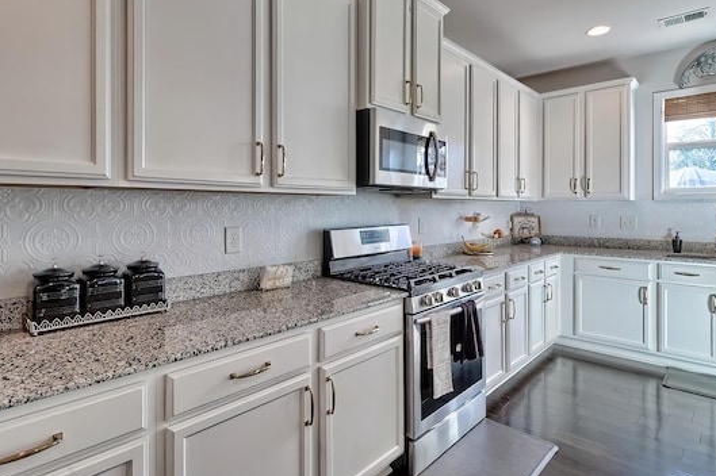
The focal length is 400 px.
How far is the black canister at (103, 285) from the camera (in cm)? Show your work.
Opposite edges: (103, 263), (103, 313)
Actual span ~ 17.5 cm
Apparent span = 313 - 263 = 50 px
Depth = focal length * actual span / apparent span = 400 * 17.5 / 50 = 140.0 cm
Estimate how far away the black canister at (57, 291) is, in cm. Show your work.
Opposite edges: (51, 267), (51, 321)
Actual span ~ 17.6 cm
Apparent span = 321 - 267 = 54 px
Depth = focal length * actual span / apparent span = 400 * 17.6 / 54 = 130.4 cm
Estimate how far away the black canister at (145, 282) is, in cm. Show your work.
Opposite edges: (145, 259), (145, 304)
Actual span ~ 17.3 cm
Apparent span = 304 - 259 = 45 px
Depth = focal length * actual span / apparent span = 400 * 17.3 / 45 = 153.8 cm
